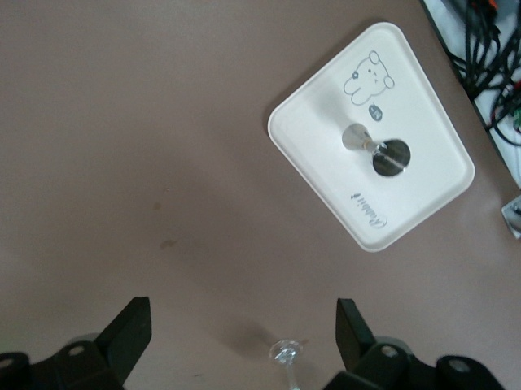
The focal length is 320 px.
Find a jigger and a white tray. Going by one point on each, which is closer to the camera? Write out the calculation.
Jigger: pixel (391, 153), depth ≈ 35.7 cm
White tray: pixel (373, 85), depth ≈ 44.4 cm
Compare the depths: 35.7 < 44.4
Closer to the camera: jigger
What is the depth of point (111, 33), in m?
0.38
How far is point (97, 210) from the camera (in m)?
0.47
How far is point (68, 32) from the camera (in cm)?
37.8
